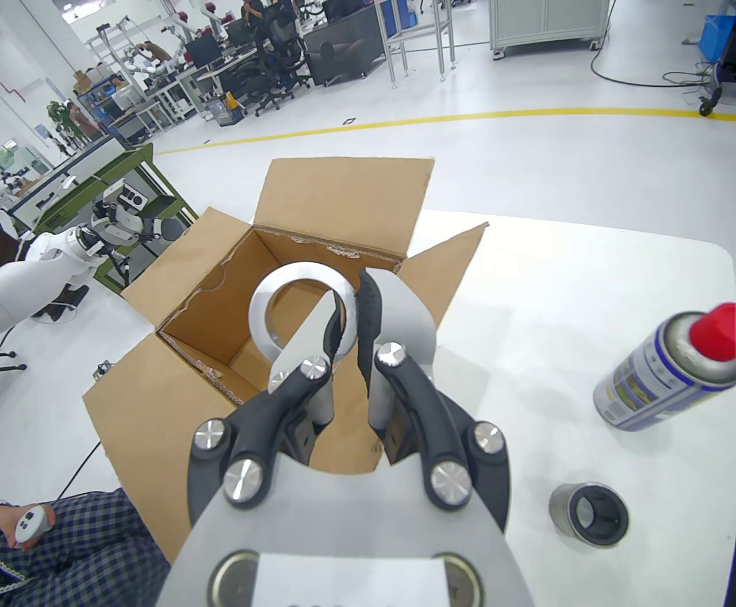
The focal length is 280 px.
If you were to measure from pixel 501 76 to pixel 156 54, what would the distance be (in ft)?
15.272

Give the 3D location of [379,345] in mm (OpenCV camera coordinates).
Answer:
(7, 19, 97)

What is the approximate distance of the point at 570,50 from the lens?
85.39 inches

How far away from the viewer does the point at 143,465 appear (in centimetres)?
26.2

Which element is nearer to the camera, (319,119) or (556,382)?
(556,382)

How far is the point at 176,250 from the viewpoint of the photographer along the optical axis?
1.578 feet

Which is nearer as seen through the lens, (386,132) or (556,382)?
(556,382)

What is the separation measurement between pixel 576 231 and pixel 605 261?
7.3 centimetres

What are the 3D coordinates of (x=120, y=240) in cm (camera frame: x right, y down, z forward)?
(-43.2, -9.1, 48.2)

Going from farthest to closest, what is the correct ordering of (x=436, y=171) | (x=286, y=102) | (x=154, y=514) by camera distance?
(x=286, y=102), (x=436, y=171), (x=154, y=514)

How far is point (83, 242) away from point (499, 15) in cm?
334.3

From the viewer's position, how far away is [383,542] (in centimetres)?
4.9

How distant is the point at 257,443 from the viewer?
6.5 centimetres

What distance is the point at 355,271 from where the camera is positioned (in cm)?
40.4

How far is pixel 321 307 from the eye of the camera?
11.5 cm

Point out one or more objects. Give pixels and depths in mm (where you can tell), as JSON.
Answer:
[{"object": "ring", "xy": [261, 315]}, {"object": "small cylinder", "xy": [560, 506], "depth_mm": 238}]

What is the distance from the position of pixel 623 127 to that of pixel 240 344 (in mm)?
2268

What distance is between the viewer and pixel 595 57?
197.9cm
